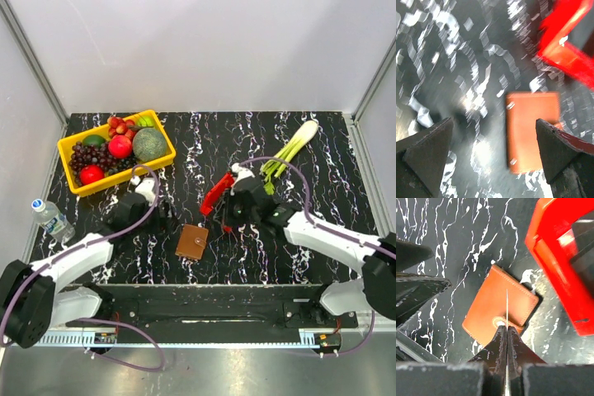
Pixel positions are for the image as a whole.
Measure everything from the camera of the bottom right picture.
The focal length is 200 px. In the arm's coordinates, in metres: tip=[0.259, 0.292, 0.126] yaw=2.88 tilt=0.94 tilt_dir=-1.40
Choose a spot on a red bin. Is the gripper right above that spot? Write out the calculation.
Red bin: at (558, 270)
Going straight down, the gripper lands at: (552, 318)
Offset right in the image ≈ 0.021 m
Offset up in the image ≈ 0.052 m
Image right, in the arm's axes = (cos(yaw), sin(yaw)) = (cos(2.88), sin(2.88)) = (-0.966, 0.259)
Image up, in the arm's axes = (-sin(yaw), cos(yaw)) = (-0.259, -0.966)
Move = offset right · image right + offset up · image up = 0.021 · (-0.966, 0.259) + 0.052 · (-0.259, -0.966) = (-0.034, -0.045) m
New position = tip + move = (0.259, 0.292) + (-0.034, -0.045) = (0.225, 0.247) m
Length of the move = √((-0.034)² + (-0.045)²) = 0.056 m
Lined up (within 0.02 m)? 0.056 ≥ 0.02, so no
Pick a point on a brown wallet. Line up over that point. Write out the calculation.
Brown wallet: at (490, 310)
Going straight down, the gripper lands at: (552, 318)
Offset right in the image ≈ -0.083 m
Offset up in the image ≈ 0.009 m
Image right, in the arm's axes = (cos(yaw), sin(yaw)) = (cos(2.88), sin(2.88)) = (-0.966, 0.259)
Image up, in the arm's axes = (-sin(yaw), cos(yaw)) = (-0.259, -0.966)
Move = offset right · image right + offset up · image up = -0.083 · (-0.966, 0.259) + 0.009 · (-0.259, -0.966) = (0.078, -0.030) m
New position = tip + move = (0.259, 0.292) + (0.078, -0.030) = (0.337, 0.262) m
Length of the move = √(0.078² + (-0.030)²) = 0.084 m
Lined up to begin with (within 0.02 m)? 0.084 ≥ 0.02, so no
